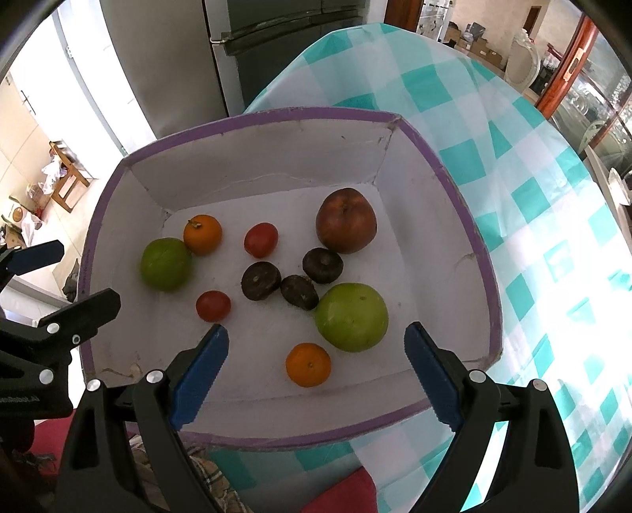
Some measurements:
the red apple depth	22.7cm
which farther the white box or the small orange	the small orange
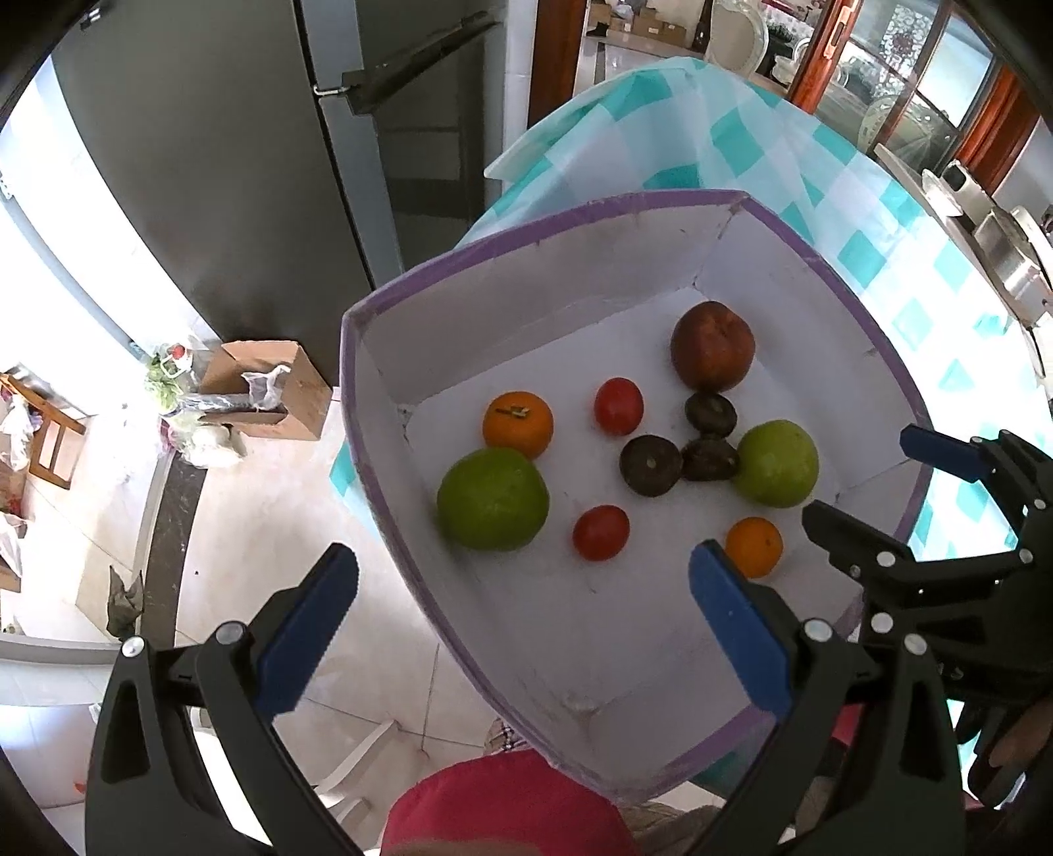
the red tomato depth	22.6cm
